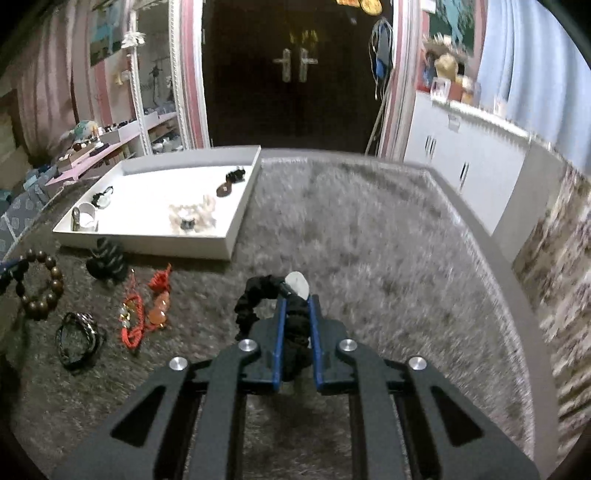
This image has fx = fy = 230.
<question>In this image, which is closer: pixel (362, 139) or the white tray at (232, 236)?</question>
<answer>white tray at (232, 236)</answer>
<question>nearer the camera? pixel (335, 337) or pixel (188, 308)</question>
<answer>pixel (335, 337)</answer>
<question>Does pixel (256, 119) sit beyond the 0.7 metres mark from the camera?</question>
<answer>yes</answer>
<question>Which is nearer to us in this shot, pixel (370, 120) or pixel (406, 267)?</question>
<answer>pixel (406, 267)</answer>
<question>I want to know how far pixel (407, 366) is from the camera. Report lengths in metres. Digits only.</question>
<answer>0.061</answer>
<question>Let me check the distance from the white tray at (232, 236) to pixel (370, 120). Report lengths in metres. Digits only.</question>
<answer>1.787</answer>
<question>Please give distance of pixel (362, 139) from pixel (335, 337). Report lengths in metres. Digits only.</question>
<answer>1.919</answer>
